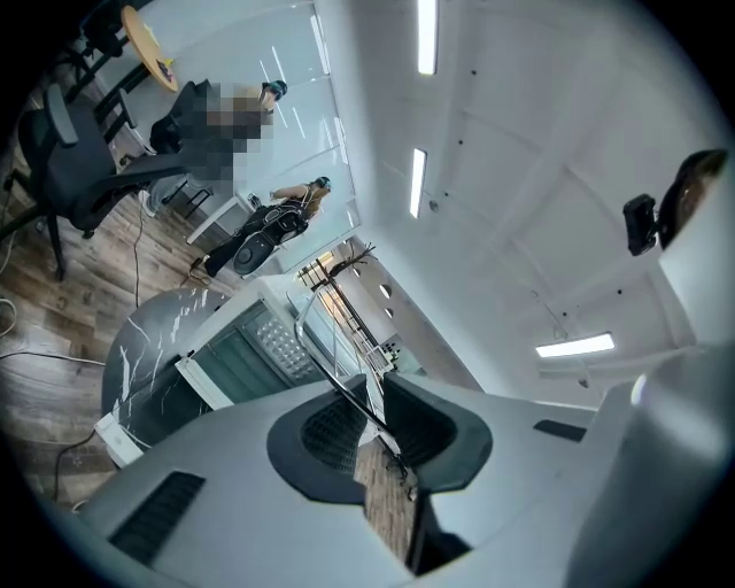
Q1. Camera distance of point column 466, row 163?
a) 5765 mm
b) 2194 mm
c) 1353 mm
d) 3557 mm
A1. b)

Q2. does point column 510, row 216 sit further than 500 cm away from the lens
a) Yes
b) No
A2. b)

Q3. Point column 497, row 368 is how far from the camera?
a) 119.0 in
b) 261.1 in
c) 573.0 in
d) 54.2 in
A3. a)

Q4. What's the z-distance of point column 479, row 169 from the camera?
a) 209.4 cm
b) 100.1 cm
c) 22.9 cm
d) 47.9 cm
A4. a)

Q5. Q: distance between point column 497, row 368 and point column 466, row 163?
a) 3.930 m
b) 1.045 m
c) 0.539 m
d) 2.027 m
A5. a)

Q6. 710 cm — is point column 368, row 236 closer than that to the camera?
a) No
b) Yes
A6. b)

